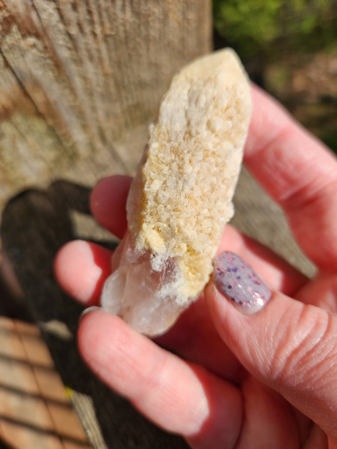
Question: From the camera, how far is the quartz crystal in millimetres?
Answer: roughly 94mm

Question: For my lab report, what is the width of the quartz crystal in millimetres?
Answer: roughly 23mm

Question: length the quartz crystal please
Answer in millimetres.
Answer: roughly 68mm

